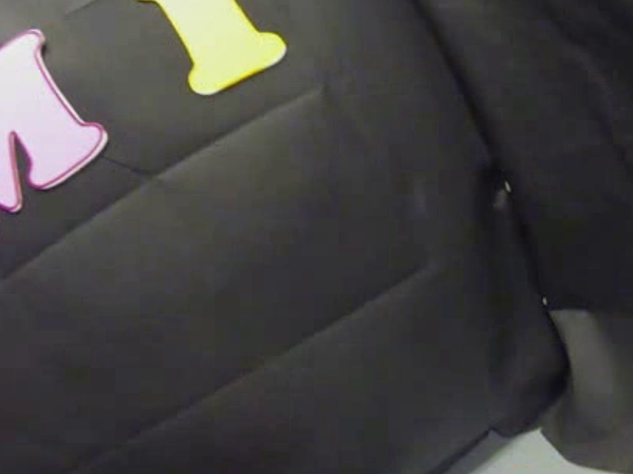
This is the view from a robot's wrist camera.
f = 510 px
If you stretched a string from the spot at pixel 333,325 straight to the spot at pixel 182,25, how long would it be?
=> 0.623 m
What depth does the camera see the spot at pixel 560,417 at?
=> 0.988 m
Tell me the depth offset from the spot at pixel 232,288 to the spot at pixel 498,381.
=> 0.163 m
What distance is the spot at pixel 333,325 from the camera at?
=> 0.832 m
